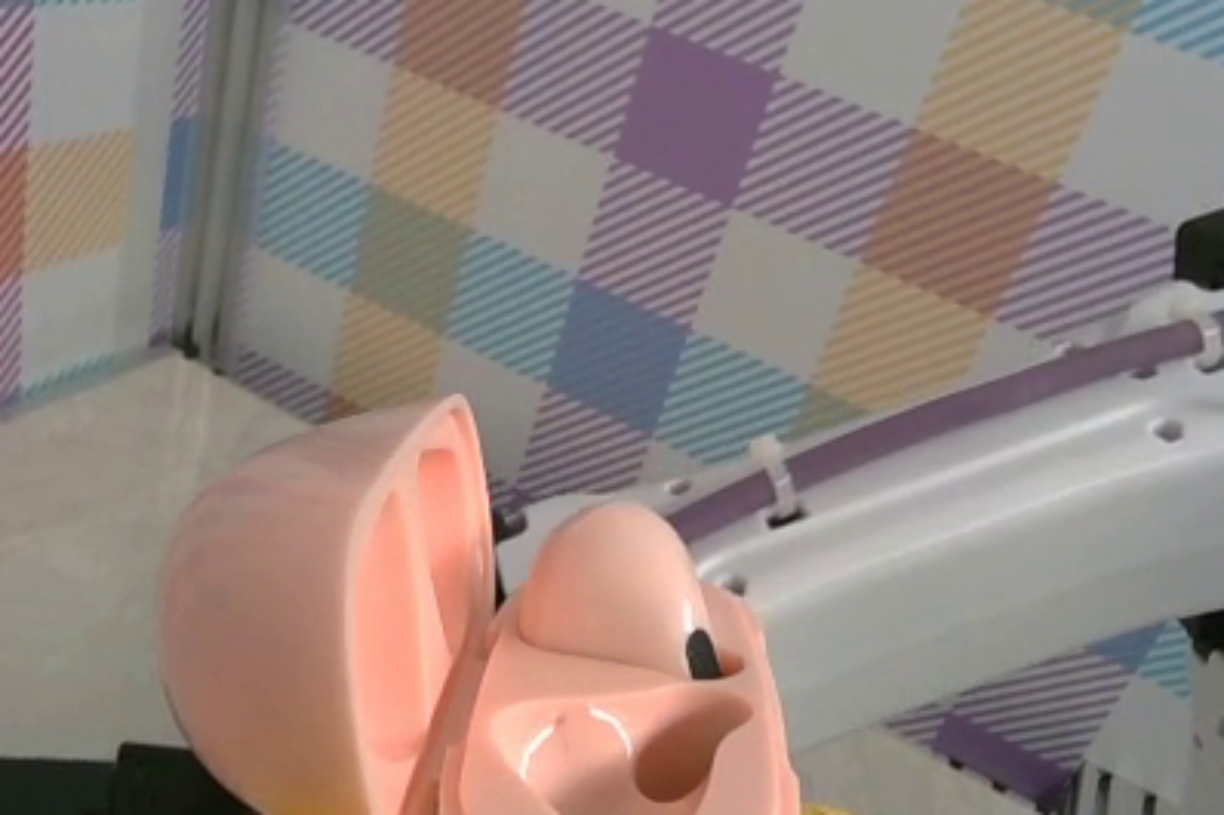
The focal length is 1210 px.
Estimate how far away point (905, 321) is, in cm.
75.3
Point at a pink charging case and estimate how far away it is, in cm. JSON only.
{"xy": [604, 788], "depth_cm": 7.8}
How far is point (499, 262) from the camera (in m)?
0.86
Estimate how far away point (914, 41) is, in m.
0.69
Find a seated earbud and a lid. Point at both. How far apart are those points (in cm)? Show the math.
Seated earbud: pixel (610, 595), depth ≈ 8.8 cm
Lid: pixel (330, 579), depth ≈ 7.2 cm
Offset in the image plane ≈ 1.7 cm
Depth offset = 8.8 − 7.2 = 1.6 cm
Distance = √(offset in the image plane² + depth offset²) = √(1.7² + 1.6²) = 2.3 cm
